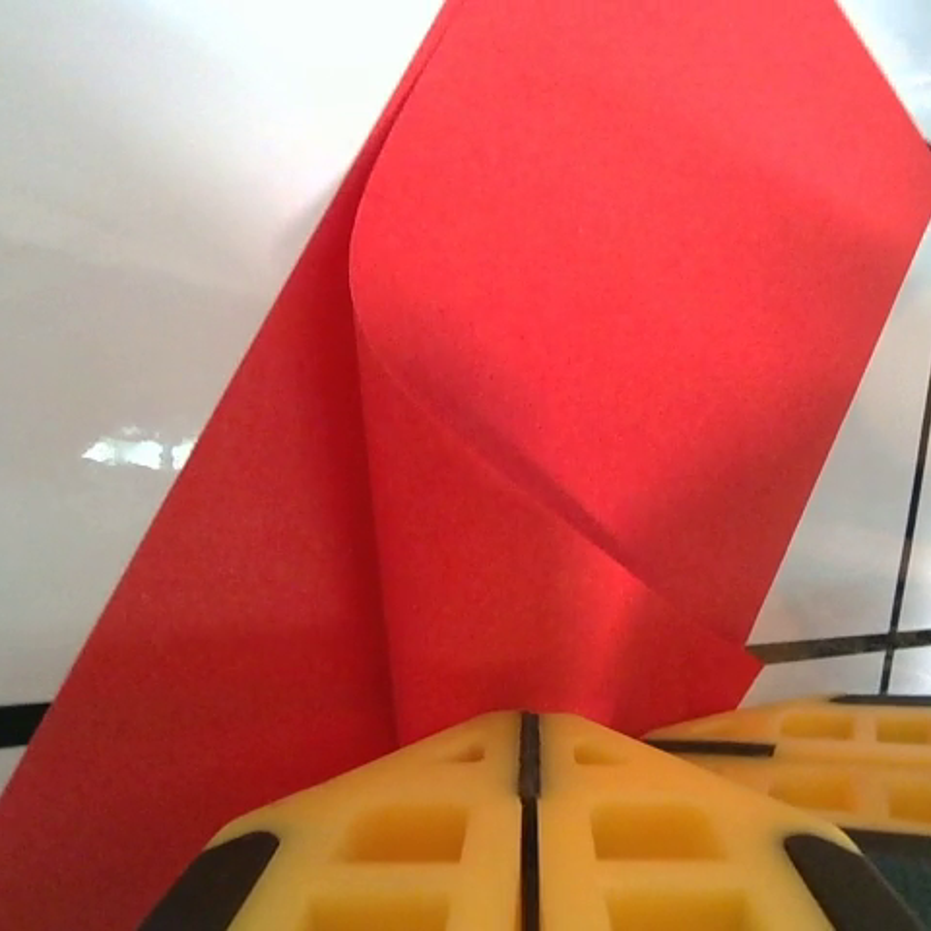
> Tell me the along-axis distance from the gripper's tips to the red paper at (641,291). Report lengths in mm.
39 mm
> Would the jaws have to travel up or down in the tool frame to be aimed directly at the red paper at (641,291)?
up
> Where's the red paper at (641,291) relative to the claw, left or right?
right
